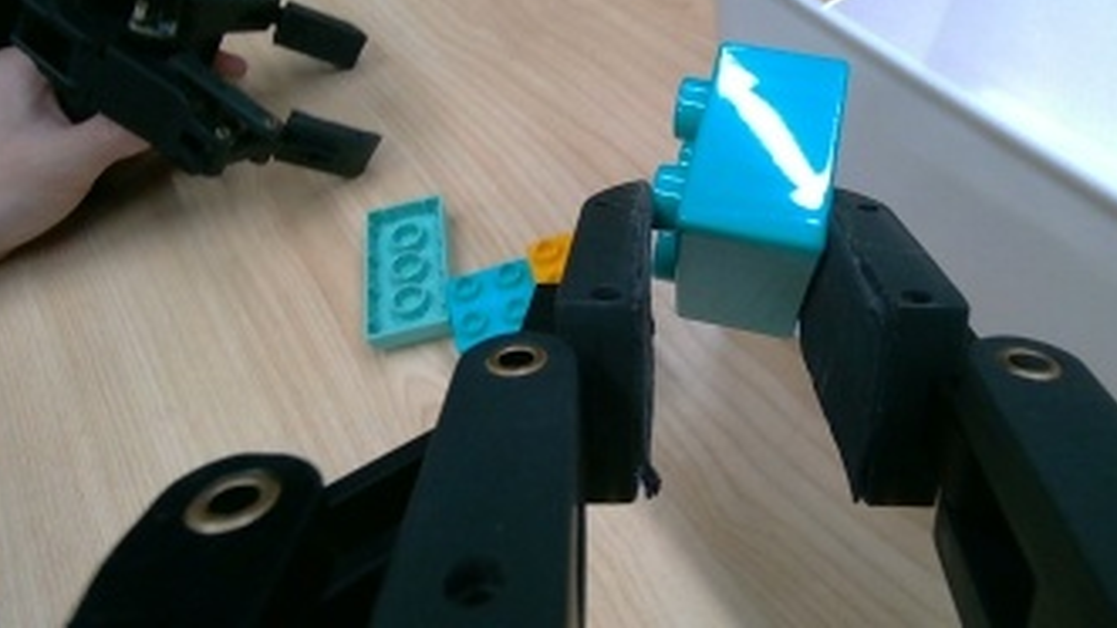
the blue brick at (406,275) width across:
3 cm
